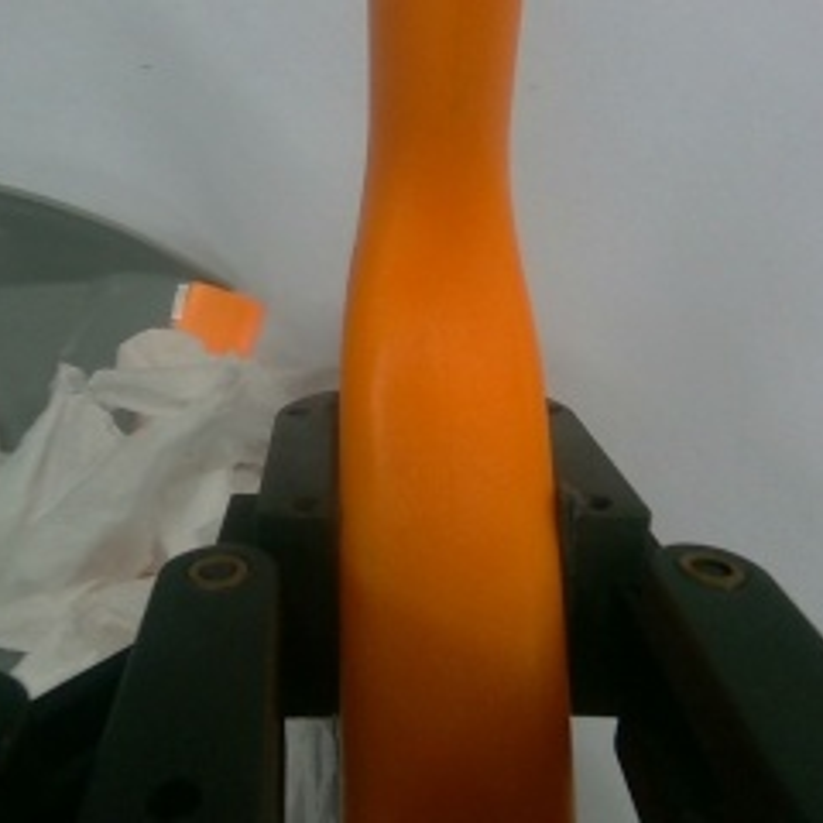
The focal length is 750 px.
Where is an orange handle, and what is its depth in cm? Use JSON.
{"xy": [457, 694], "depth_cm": 7.2}
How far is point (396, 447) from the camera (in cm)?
8.0
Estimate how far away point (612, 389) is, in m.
0.151
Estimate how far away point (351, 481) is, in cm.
8.2
